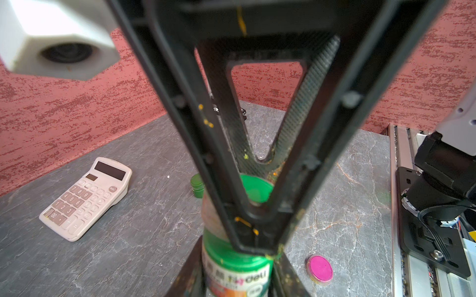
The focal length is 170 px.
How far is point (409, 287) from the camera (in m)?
0.228
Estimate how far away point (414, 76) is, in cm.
44.9
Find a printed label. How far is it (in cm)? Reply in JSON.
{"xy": [227, 283], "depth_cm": 6.2}
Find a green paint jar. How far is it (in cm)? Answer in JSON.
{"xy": [238, 273], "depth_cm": 6.0}
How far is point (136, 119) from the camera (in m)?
0.605
